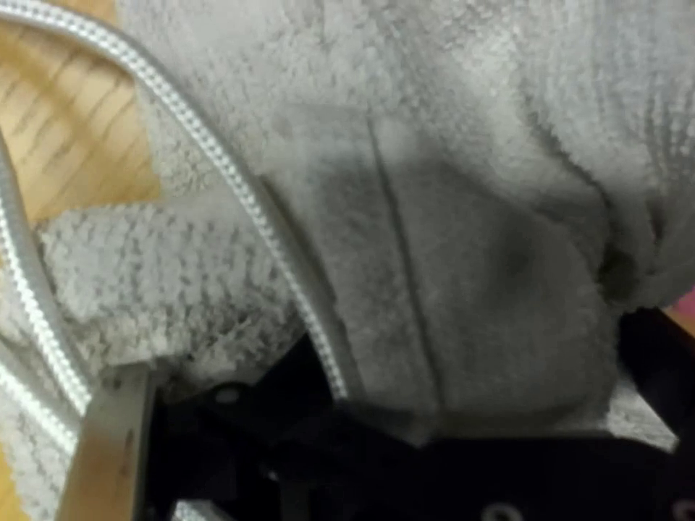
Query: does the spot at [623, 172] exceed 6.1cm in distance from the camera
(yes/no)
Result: yes
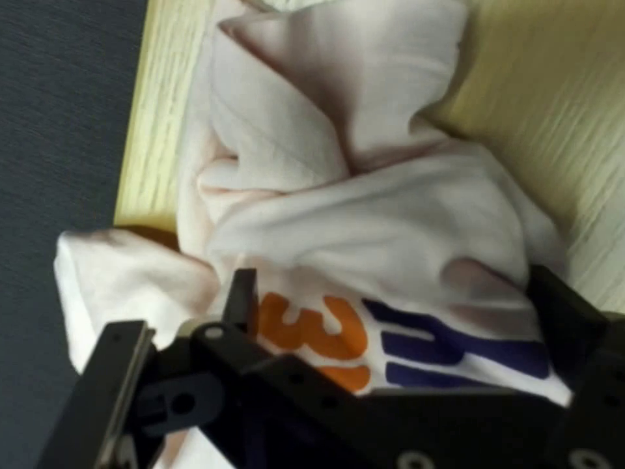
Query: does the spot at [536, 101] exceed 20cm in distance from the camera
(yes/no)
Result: no
